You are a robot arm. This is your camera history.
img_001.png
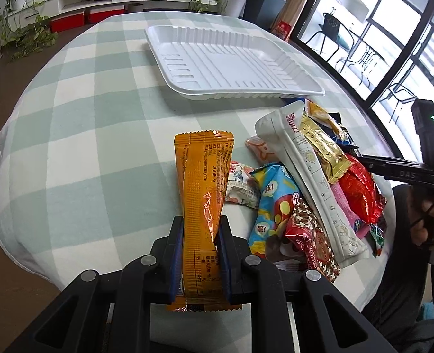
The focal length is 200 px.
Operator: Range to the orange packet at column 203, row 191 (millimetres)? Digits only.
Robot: 118
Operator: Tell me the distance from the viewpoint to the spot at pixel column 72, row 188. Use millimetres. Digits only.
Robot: 139
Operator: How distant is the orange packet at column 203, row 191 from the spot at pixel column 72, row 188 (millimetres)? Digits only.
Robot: 119
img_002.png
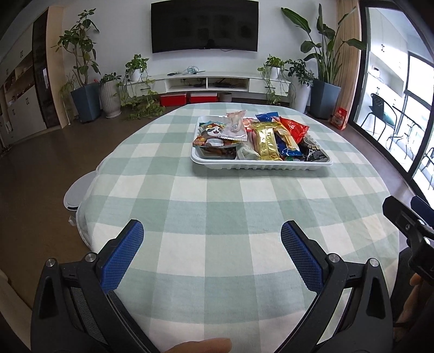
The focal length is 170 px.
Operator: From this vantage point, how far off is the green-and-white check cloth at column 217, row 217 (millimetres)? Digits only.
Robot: 224
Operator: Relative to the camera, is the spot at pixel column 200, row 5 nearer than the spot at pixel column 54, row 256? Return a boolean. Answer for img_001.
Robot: false
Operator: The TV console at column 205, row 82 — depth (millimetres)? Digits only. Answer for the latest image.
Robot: 1863
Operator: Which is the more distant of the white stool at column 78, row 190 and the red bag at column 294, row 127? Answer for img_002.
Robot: white stool
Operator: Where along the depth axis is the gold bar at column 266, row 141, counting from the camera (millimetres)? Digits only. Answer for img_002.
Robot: 299
